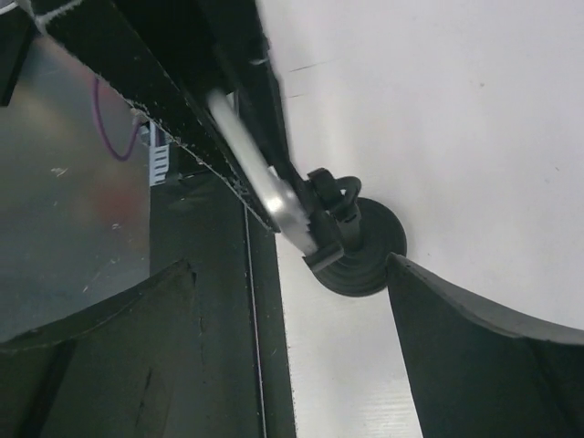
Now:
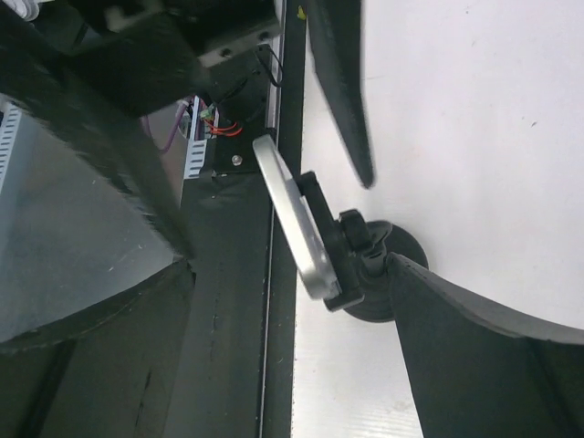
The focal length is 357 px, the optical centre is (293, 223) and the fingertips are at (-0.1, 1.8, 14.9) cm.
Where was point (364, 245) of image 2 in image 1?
[335, 199]
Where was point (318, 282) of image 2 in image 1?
[290, 220]
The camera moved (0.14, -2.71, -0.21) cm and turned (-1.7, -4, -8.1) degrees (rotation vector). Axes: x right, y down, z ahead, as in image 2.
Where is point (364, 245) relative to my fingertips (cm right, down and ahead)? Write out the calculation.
Same point in image 1: (335, 199)
Lens distortion: small
Without the rotation = (335, 199) rotated by (1.7, 4, 8.1) degrees = (364, 196)
Disparity in y = 196 - 245 = -49 px
Pixels from centre = 196 - 223 = -27 px
Depth = (focal length · move down - pixels from centre · move ahead) / disparity = (357 · (-2.71) - (-27) · (-0.21)) / (-49) = (-967.47 - 5.67) / (-49) = -973.14 / (-49) = 19.9 cm
Right of the camera = (x - centre x) · depth / focal length = (364 - 293) · 19.9 / 357 = 4.0 cm
Down from the camera = (y - centre y) · depth / focal length = (245 - 223) · 19.9 / 357 = 1.2 cm
From the fingertips = (right, down, depth) - fingertips = (4.0, 1.2, 19.9) - (-0.1, 1.8, 14.9) = (4.1, -0.6, 5.0) cm
Between the fingers? no
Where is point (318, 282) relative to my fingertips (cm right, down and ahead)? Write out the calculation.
Same point in image 1: (290, 220)
Lens distortion: small
Without the rotation = (290, 220) rotated by (1.7, 4, 8.1) degrees = (316, 211)
Disparity in y = 211 - 282 = -71 px
Pixels from centre = 211 - 223 = -12 px
Depth = (focal length · move down - pixels from centre · move ahead) / disparity = (357 · (-2.71) - (-12) · (-0.21)) / (-71) = (-967.47 - 2.52) / (-71) = -969.99 / (-71) = 13.7 cm
Right of the camera = (x - centre x) · depth / focal length = (318 - 293) · 13.7 / 357 = 1.0 cm
Down from the camera = (y - centre y) · depth / focal length = (282 - 223) · 13.7 / 357 = 2.3 cm
From the fingertips = (right, down, depth) - fingertips = (1.0, 2.3, 13.7) - (-0.1, 1.8, 14.9) = (1.1, 0.5, -1.2) cm
Between the fingers? yes
